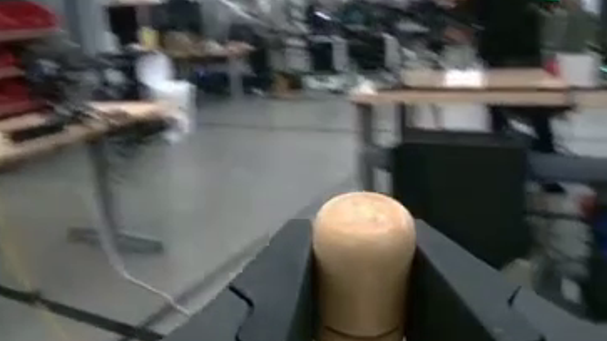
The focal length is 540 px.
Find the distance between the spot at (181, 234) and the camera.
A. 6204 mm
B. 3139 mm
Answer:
B
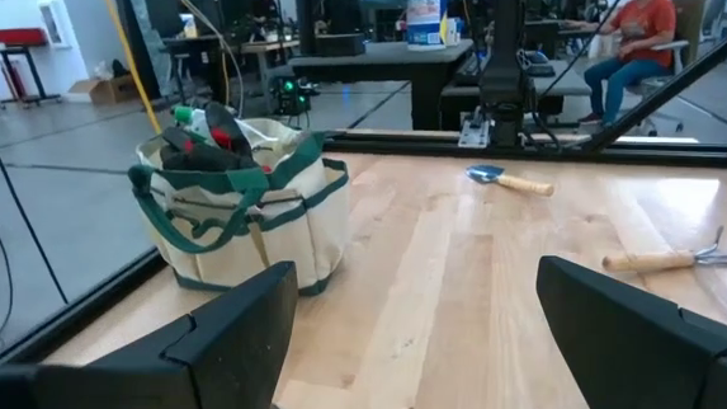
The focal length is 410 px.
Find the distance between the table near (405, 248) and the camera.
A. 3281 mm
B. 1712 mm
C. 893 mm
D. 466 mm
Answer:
D
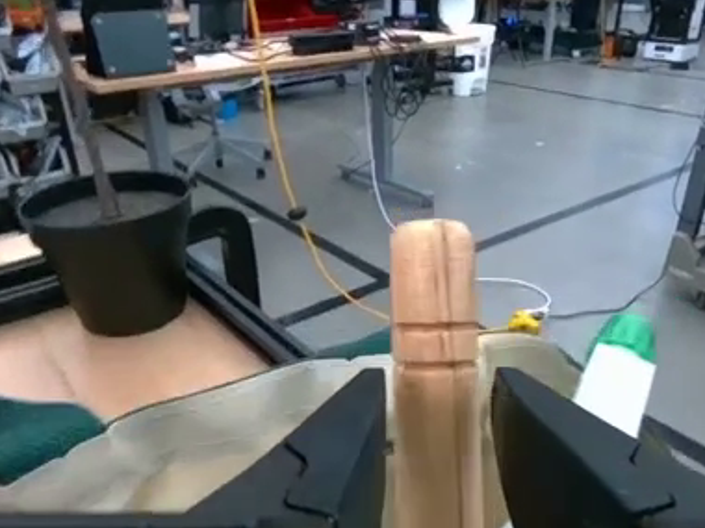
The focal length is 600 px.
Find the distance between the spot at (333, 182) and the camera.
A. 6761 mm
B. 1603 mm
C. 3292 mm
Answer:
C
